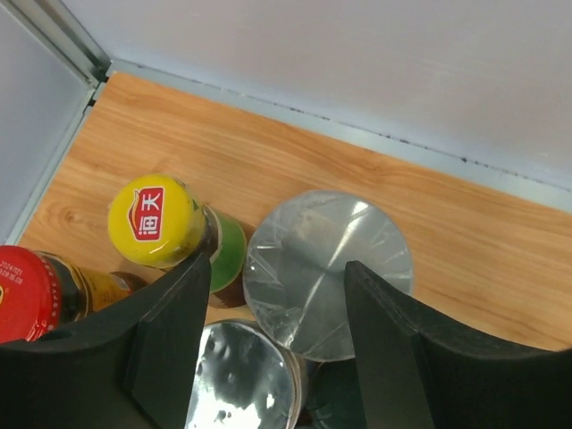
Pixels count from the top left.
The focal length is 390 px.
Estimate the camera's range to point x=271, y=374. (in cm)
15.1 centimetres
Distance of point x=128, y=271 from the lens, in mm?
327 millimetres
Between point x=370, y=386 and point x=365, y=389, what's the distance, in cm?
0.8 centimetres
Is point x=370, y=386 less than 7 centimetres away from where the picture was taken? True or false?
false
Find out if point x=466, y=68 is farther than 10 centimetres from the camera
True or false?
true
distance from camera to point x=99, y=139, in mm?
368 millimetres
